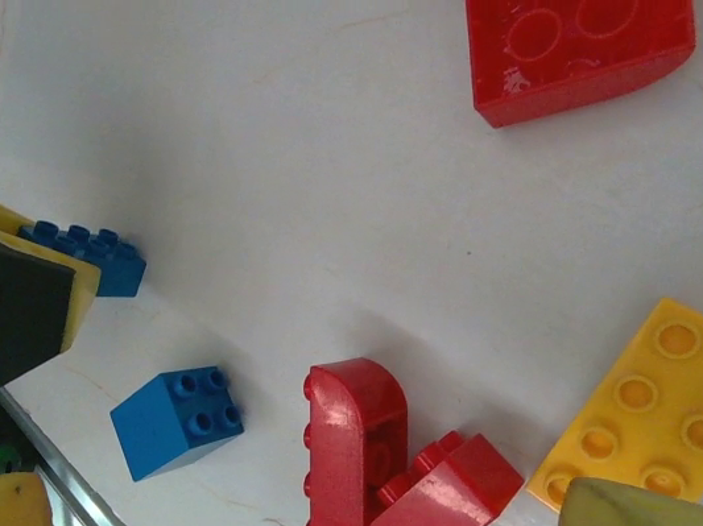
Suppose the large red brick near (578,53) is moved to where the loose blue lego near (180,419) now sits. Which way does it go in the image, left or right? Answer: left
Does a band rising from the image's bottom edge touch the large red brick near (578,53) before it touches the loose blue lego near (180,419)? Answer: no
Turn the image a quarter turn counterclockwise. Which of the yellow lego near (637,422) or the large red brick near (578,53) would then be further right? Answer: the yellow lego
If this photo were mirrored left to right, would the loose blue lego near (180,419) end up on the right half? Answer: yes
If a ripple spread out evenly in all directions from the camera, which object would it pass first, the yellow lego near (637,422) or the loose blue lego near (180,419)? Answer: the yellow lego
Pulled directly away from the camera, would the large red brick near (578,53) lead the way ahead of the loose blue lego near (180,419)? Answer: no
